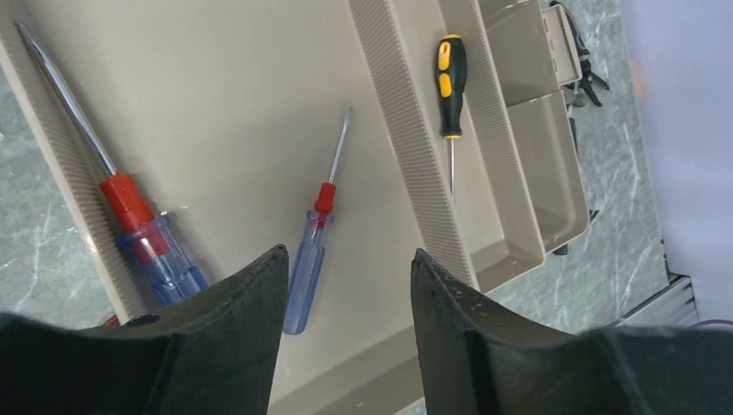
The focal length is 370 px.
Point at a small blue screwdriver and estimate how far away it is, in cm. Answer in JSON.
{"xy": [307, 260], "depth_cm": 21.0}
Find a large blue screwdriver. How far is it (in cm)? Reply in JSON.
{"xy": [143, 238], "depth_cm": 16.9}
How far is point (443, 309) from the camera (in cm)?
8.7
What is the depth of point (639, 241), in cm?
63.9
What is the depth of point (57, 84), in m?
0.158
